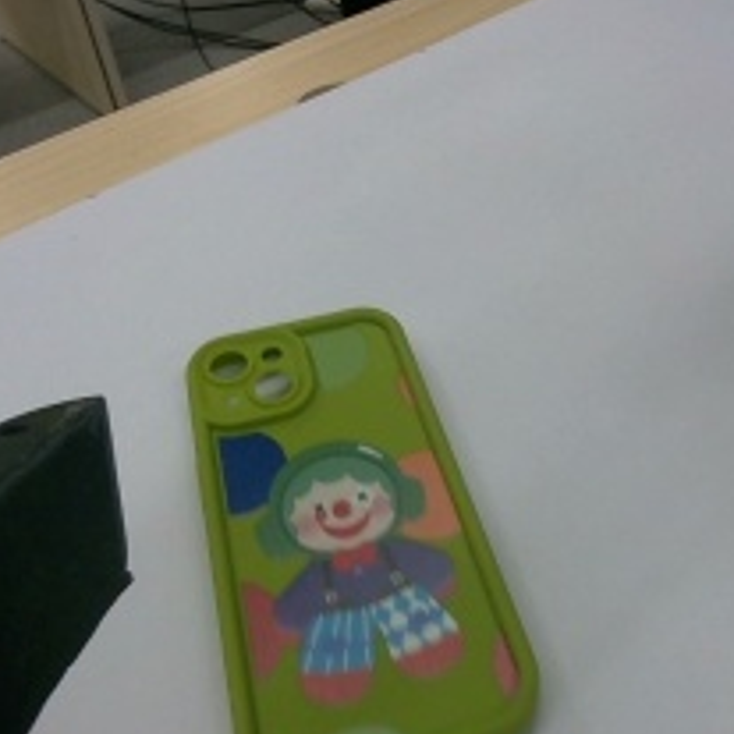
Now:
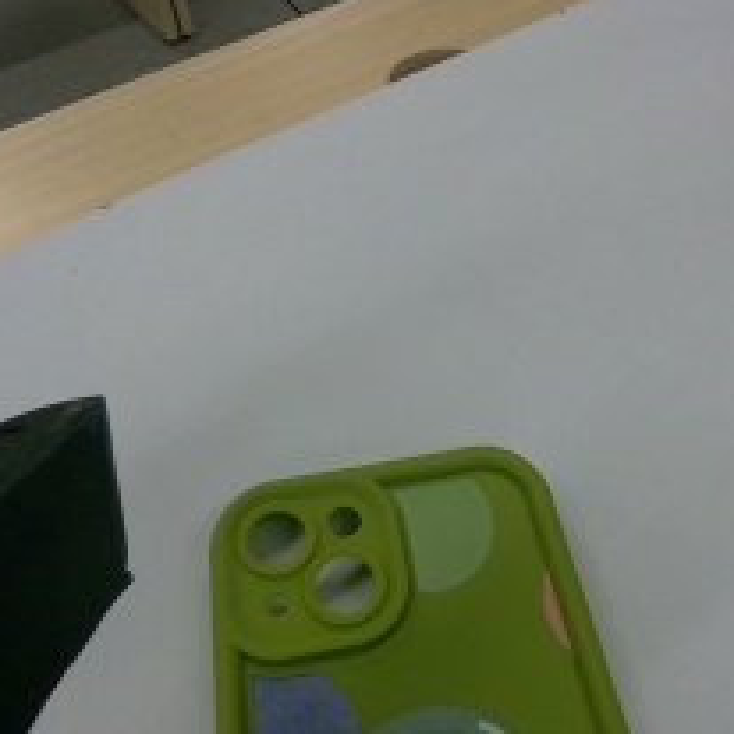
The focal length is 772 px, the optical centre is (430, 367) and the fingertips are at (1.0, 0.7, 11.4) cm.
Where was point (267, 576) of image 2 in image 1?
[223, 384]
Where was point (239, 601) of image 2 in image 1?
[207, 399]
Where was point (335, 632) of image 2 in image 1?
[270, 408]
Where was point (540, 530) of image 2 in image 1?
[397, 351]
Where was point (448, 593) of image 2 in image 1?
[340, 387]
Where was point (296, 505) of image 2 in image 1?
[240, 347]
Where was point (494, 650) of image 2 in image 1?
[370, 412]
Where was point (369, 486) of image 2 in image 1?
[288, 334]
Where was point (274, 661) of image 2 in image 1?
[234, 425]
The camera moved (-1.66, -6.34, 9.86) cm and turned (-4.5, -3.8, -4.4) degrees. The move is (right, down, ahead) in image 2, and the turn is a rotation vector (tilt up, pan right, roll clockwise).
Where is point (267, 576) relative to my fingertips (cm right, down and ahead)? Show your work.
In image 1: (223, 384)
Lens distortion: small
Without the rotation = (223, 384) rotated by (4.5, 3.8, 4.4) degrees = (278, 310)
Parallax in y = 310 - 576 = -266 px
Pixels from centre = 310 - 367 = -57 px
Depth = (focal length * move down - pixels from centre * move ahead) / parallax = (772 * (-6.34) - (-57) * 9.86) / (-266) = (-4894.48 - (-562.02)) / (-266) = -4332.46 / (-266) = 16.3 cm
Right of the camera = (x - centre x) * depth / focal length = (267 - 430) * 16.3 / 772 = -3.4 cm
Down from the camera = (y - centre y) * depth / focal length = (576 - 367) * 16.3 / 772 = 4.4 cm
From the fingertips = (right, down, depth) - fingertips = (-3.4, 4.4, 16.3) - (1.0, 0.7, 11.4) = (-4.4, 3.7, 4.9) cm
Between the fingers? no
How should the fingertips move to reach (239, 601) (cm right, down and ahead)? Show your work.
In image 1: (207, 399)
Lens distortion: small
Without the rotation = (207, 399) rotated by (4.5, 3.8, 4.4) degrees = (262, 323)
Parallax in y = 323 - 601 = -278 px
Pixels from centre = 323 - 367 = -44 px
Depth = (focal length * move down - pixels from centre * move ahead) / parallax = (772 * (-6.34) - (-44) * 9.86) / (-278) = (-4894.48 - (-433.84)) / (-278) = -4460.64 / (-278) = 16.0 cm
Right of the camera = (x - centre x) * depth / focal length = (239 - 430) * 16.0 / 772 = -4.0 cm
Down from the camera = (y - centre y) * depth / focal length = (601 - 367) * 16.0 / 772 = 4.8 cm
From the fingertips = (right, down, depth) - fingertips = (-4.0, 4.8, 16.0) - (1.0, 0.7, 11.4) = (-5.0, 4.1, 4.6) cm
Between the fingers? no
